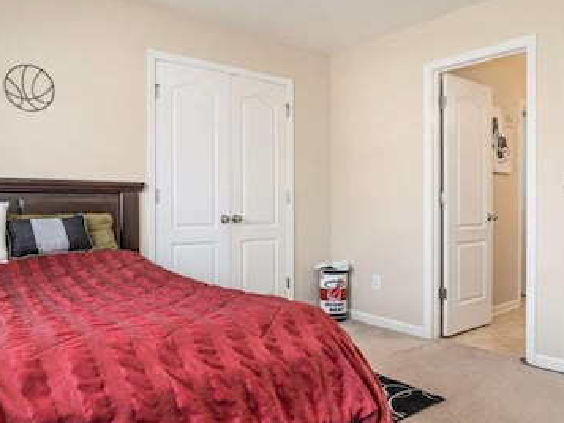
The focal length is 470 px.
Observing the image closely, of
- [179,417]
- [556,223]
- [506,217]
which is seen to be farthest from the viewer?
[506,217]

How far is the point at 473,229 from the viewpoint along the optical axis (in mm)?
3854

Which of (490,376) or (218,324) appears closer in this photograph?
(218,324)

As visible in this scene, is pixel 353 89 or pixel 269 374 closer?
pixel 269 374

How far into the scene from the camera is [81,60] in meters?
3.09

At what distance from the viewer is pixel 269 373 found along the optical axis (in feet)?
4.16

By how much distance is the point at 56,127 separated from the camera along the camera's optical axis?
3.00 m

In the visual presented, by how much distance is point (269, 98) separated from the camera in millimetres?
4015

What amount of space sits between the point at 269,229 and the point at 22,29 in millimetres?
2239

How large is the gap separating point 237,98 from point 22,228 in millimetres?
1887

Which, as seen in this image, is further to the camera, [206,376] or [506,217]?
[506,217]

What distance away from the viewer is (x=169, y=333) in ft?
4.08

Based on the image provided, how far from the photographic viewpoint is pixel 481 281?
12.9 ft

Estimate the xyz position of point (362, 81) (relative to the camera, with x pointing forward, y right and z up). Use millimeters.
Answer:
(4160, 719, 1159)

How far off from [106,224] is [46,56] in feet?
3.64

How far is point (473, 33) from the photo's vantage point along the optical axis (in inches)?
130

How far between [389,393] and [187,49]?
2.74m

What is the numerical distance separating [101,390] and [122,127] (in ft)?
8.35

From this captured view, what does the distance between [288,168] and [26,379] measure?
3309 millimetres

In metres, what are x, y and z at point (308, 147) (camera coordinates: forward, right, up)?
(4.30, 0.25, 0.59)

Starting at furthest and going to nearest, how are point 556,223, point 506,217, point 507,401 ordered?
point 506,217
point 556,223
point 507,401

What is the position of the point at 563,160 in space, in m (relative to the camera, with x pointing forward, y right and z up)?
(2.85, 1.73, 0.32)

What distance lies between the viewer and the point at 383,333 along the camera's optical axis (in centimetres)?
383
